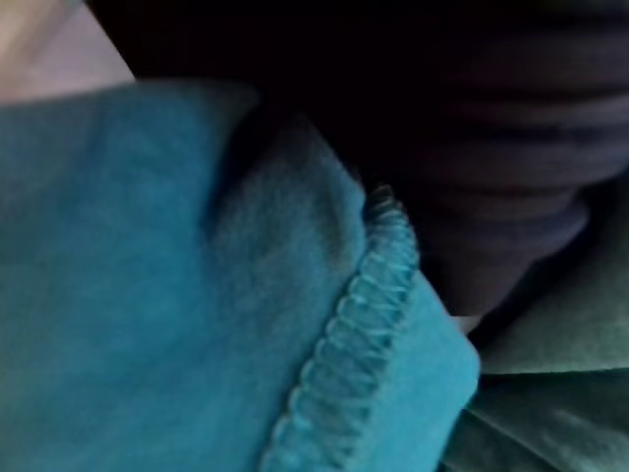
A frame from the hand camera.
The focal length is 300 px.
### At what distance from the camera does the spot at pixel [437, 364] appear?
about 7.5 centimeters

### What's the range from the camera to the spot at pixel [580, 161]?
about 8.1 centimeters

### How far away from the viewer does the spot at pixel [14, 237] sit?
about 7.2 centimeters

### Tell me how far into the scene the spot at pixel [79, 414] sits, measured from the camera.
about 6.7 centimeters

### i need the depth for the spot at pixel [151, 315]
about 8.2 centimeters

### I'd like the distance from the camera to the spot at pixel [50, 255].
about 7.6 centimeters

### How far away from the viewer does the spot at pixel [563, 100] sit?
about 7.8 centimeters

